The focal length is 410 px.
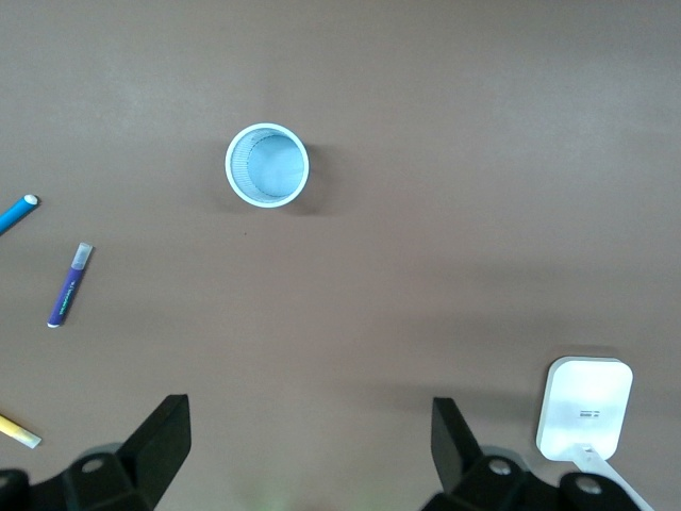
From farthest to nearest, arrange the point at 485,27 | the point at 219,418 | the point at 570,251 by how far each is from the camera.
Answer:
the point at 219,418
the point at 570,251
the point at 485,27

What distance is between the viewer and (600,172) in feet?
1.797

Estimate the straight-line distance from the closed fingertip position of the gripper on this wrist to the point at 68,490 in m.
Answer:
0.086

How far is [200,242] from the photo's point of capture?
56.2 centimetres

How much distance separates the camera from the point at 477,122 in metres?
0.532

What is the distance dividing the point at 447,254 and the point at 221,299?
321 millimetres

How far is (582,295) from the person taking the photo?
0.585 metres

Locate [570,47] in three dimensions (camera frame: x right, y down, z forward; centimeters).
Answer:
(28.7, -26.4, 51.3)

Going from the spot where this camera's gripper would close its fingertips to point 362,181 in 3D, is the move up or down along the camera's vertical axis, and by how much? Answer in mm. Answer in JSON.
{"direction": "up", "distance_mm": 160}

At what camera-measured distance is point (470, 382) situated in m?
0.612

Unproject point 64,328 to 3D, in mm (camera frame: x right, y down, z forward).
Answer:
(-401, 103, 587)

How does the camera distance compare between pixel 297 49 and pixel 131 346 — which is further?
pixel 131 346

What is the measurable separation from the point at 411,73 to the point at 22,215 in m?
0.546

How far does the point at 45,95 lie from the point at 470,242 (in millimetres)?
586

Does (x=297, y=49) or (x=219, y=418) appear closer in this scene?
(x=297, y=49)

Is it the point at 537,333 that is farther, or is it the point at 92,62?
the point at 537,333

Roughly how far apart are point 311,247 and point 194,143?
204 mm

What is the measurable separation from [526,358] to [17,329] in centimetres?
74.0

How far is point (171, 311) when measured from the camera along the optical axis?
58.3 centimetres

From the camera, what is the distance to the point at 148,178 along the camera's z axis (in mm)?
543

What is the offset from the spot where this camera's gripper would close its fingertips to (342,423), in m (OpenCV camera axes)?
(0.009, 0.193, 0.461)

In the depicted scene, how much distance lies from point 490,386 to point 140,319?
0.520 m

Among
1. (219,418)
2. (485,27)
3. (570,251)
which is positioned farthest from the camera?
(219,418)

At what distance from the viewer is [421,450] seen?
2.089 ft

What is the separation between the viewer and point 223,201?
0.551 meters

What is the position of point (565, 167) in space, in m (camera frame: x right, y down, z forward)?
(0.297, -0.119, 0.546)

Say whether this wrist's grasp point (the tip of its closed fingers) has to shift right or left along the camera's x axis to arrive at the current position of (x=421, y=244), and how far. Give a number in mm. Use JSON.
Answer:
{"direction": "right", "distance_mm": 119}
